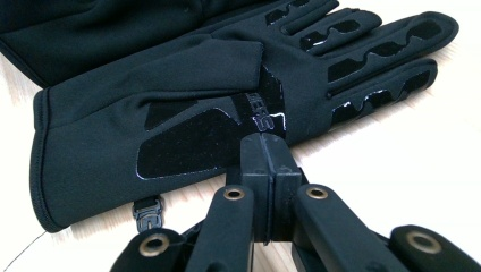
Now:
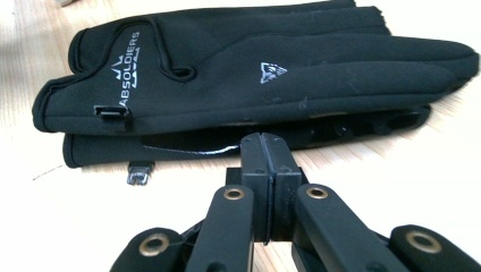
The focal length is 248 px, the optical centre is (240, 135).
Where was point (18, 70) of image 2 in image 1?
out of view
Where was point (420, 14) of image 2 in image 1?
out of view
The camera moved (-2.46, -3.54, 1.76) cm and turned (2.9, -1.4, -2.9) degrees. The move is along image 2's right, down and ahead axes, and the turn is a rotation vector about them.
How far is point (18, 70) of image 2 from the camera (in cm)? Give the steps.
Match in image 1: out of view, so can't triangulate
Depth by eye ≈ 19.8 cm
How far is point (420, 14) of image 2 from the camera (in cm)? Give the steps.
Match in image 1: out of view, so can't triangulate
Depth by eye ≈ 17.3 cm
